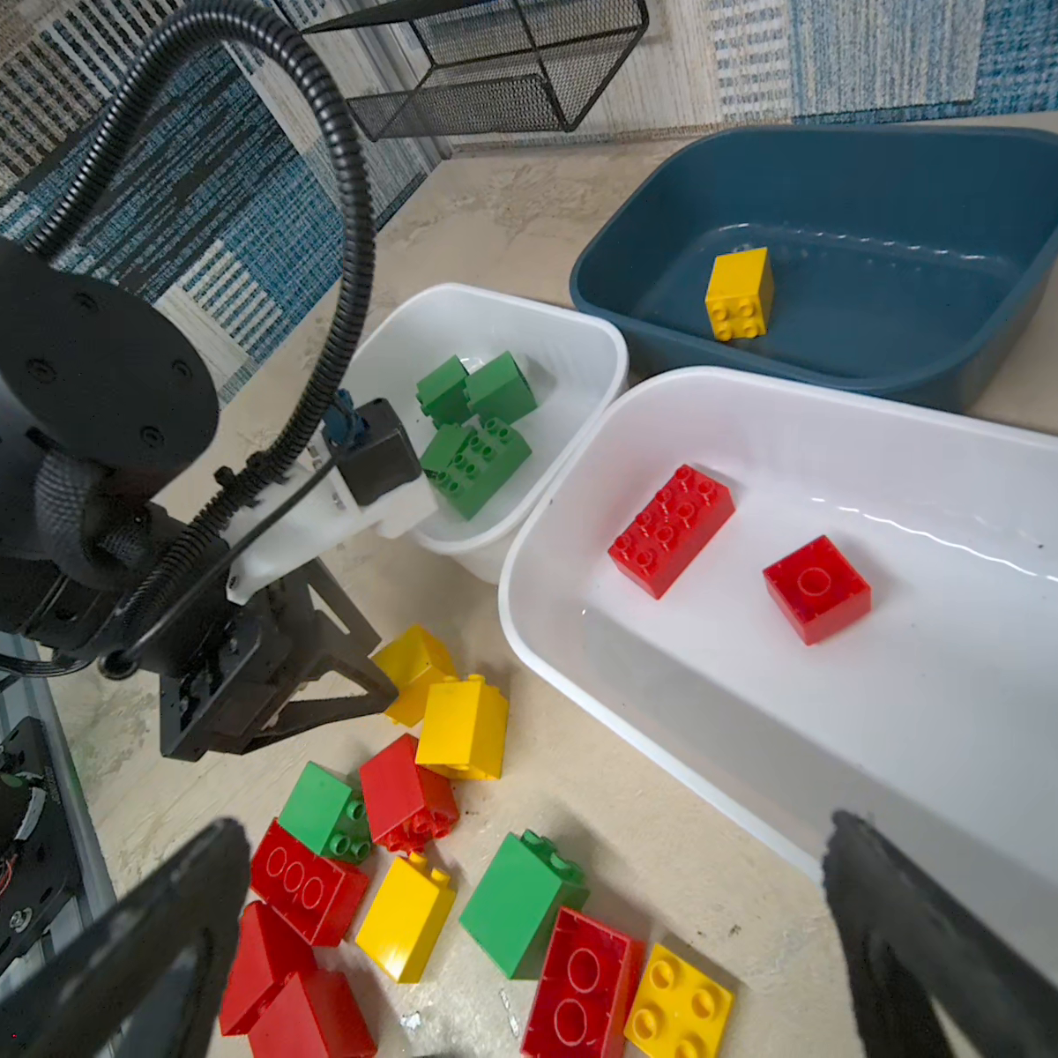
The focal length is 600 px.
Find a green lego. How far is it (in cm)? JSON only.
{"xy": [532, 883], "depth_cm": 24.5}
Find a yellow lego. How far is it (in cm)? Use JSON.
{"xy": [403, 923], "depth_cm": 27.7}
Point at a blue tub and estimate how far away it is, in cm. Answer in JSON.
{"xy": [914, 226], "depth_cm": 34.5}
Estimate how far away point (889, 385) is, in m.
0.248
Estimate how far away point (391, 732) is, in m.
0.354
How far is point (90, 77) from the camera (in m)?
0.577
